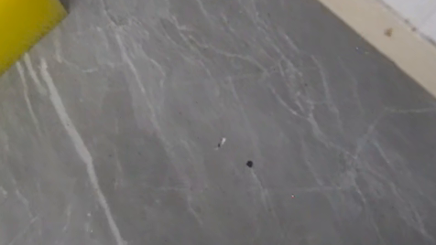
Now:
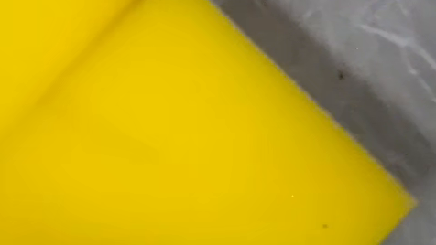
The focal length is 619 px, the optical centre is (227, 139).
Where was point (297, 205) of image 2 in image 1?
out of view
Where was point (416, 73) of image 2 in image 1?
out of view
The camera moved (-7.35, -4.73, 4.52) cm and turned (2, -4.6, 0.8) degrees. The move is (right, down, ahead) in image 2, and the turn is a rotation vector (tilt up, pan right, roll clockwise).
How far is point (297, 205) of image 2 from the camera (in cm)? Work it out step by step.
Same point in image 1: out of view, so can't triangulate
Depth by eye ≈ 12.2 cm
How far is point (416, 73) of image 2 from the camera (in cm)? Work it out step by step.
Same point in image 1: out of view, so can't triangulate
Depth by eye ≈ 15.8 cm
